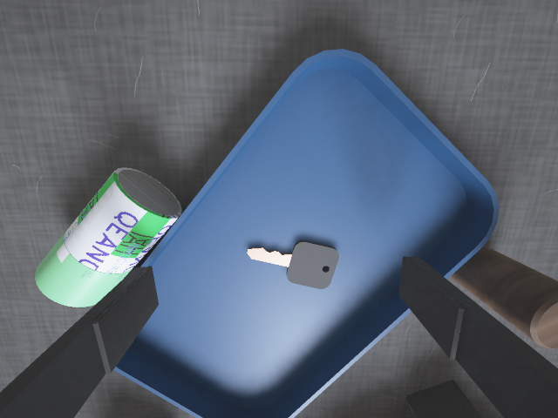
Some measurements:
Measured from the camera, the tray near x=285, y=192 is 131 mm away.
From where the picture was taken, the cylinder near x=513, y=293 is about 107 mm away.
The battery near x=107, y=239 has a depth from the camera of 104 mm.
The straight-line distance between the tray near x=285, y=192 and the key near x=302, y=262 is 39 mm.
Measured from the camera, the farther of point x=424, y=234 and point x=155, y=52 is point x=424, y=234.
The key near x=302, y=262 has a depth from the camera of 138 mm.
